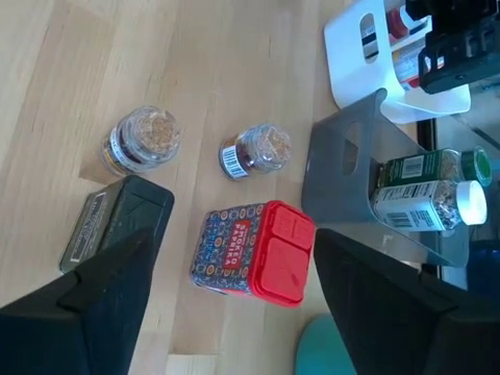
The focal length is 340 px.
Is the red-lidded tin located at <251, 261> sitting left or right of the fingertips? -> right
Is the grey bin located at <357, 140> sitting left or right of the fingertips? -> right
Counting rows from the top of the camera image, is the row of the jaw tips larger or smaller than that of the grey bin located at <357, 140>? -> larger
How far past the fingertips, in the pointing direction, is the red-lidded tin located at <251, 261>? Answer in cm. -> 9.3
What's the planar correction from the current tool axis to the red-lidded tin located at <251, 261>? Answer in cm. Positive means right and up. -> [1.9, -6.8]
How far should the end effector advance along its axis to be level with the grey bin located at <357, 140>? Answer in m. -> 0.217
